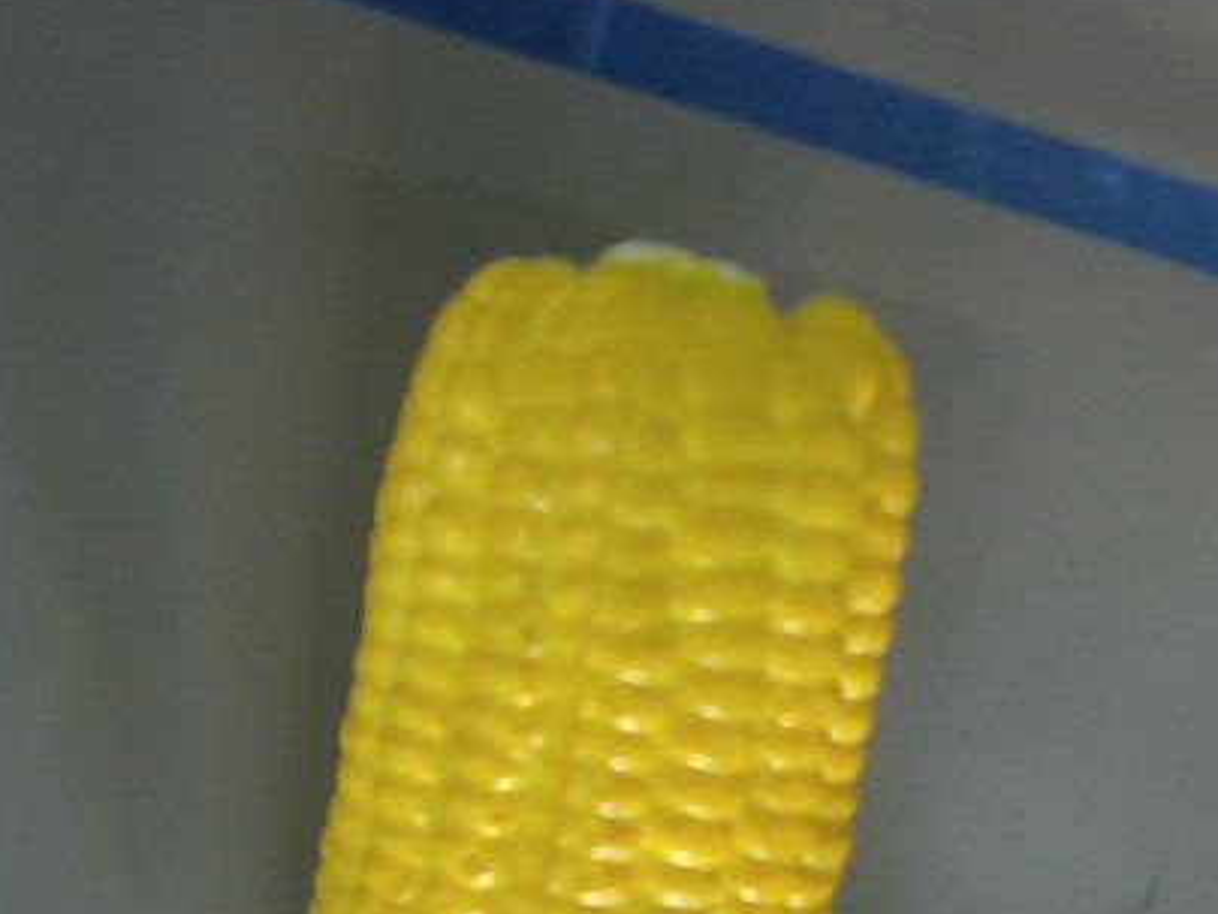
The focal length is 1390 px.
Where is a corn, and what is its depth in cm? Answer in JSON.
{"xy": [649, 487], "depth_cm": 11.8}
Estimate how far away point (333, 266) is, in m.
0.16
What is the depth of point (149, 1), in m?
0.15
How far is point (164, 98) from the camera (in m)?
0.15
